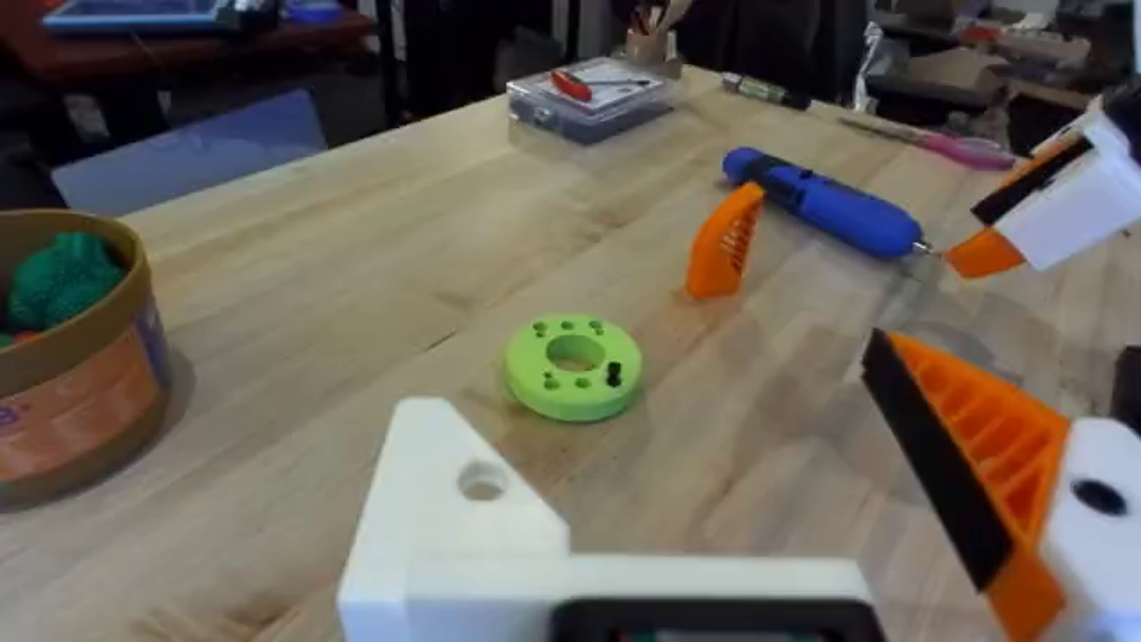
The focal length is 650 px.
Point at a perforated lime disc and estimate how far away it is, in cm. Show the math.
Pixel: (573, 364)
Endpoints: (505, 368), (640, 368)
Size in the image = 640 − 505 = 135 px
True size ≈ 8.6 cm
Distance from the camera = focal length × true size ÷ size in the image = 650 × 8.6 ÷ 135 = 41.4 cm
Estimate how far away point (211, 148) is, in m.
1.473
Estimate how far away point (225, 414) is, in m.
0.382
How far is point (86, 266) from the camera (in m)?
0.337
